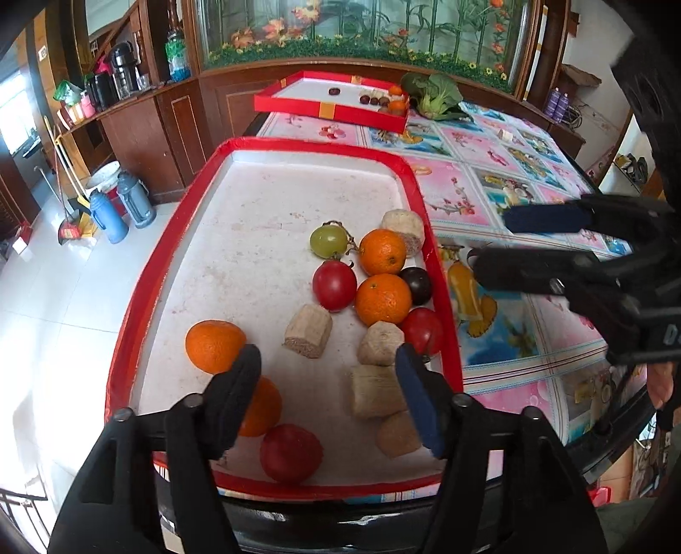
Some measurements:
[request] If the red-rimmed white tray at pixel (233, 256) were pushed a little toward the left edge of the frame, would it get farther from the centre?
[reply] Yes
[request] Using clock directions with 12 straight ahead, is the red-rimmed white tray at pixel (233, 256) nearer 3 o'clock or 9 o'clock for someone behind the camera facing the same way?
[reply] 9 o'clock
